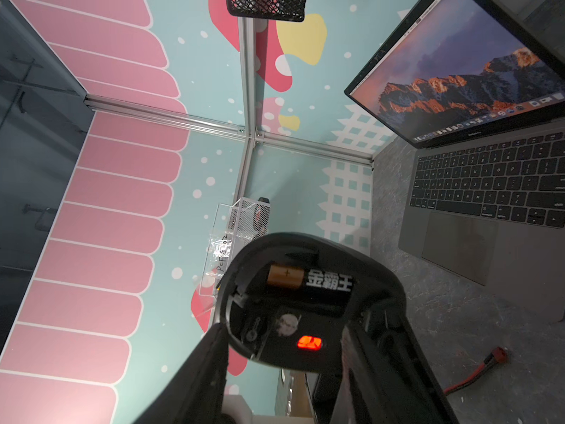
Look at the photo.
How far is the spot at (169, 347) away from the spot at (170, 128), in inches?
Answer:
24.7 inches.
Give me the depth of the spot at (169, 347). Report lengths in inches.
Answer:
26.3 inches.
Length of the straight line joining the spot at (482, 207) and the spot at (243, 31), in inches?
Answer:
19.5 inches.
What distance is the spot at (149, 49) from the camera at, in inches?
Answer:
22.1 inches.
